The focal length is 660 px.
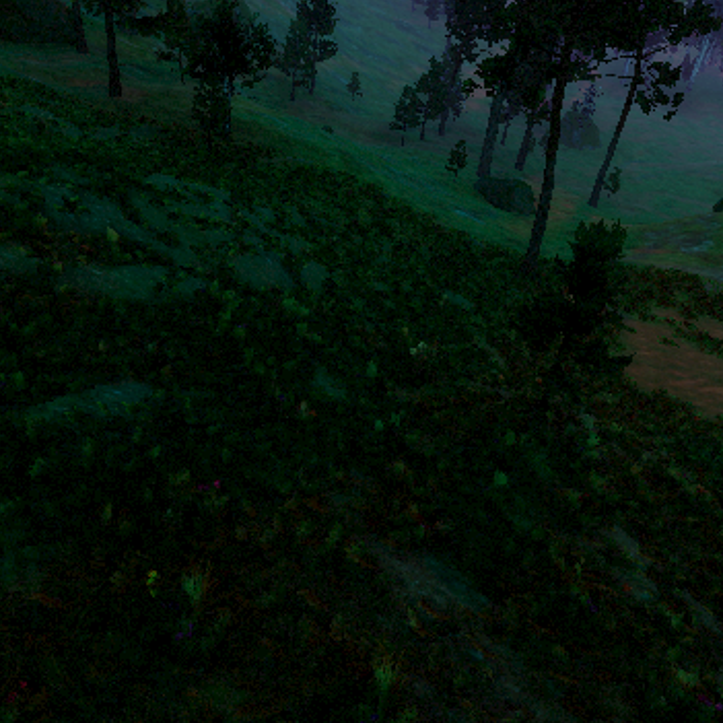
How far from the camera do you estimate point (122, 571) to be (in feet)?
16.8

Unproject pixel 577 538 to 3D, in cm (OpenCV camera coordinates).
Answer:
(280, 229, 842)

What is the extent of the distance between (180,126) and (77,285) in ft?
92.8

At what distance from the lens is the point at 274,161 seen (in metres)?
34.7

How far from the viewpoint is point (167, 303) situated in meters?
11.9

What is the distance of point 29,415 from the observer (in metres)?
6.49

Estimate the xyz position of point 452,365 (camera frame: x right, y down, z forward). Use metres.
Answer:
(1.95, 0.09, 14.04)

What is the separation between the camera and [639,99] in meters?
59.0

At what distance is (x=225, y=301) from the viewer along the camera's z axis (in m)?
12.5

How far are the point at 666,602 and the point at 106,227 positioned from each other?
12228mm

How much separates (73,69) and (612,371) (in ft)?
138

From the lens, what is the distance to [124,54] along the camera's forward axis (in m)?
55.5

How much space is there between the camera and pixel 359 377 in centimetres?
1112

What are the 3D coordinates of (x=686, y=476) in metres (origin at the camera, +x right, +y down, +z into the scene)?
(6.73, 2.39, 13.39)

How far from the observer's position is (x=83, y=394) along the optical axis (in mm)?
7244

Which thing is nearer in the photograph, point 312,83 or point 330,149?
point 330,149

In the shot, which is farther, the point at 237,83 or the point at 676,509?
the point at 237,83

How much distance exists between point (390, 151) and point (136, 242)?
58.9 m

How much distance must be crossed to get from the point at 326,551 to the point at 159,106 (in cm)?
3817

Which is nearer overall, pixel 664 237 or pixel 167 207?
pixel 167 207

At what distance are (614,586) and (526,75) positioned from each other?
254ft

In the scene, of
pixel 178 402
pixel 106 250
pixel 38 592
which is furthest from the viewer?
pixel 106 250

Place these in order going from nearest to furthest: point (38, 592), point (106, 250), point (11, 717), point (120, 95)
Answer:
1. point (11, 717)
2. point (38, 592)
3. point (106, 250)
4. point (120, 95)
